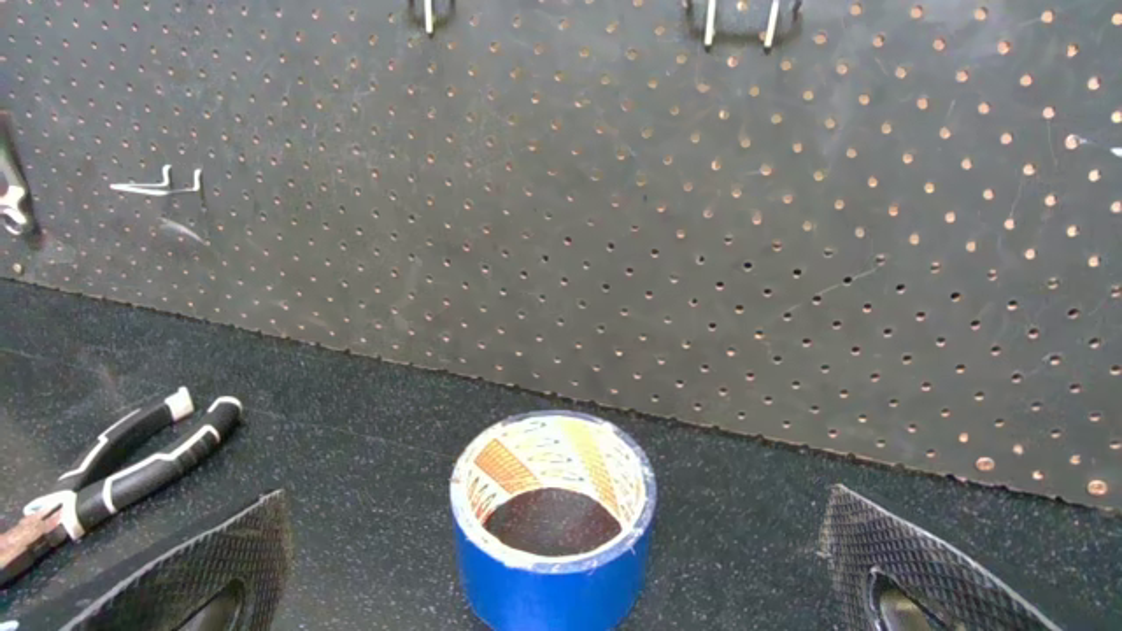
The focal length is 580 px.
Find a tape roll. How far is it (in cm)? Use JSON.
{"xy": [544, 453], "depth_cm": 27.4}
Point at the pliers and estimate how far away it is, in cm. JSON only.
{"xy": [95, 491], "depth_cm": 27.7}
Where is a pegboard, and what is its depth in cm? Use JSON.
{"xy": [777, 244], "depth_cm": 31.2}
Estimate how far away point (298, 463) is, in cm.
32.0
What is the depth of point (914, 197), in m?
0.29
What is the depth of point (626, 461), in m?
0.25
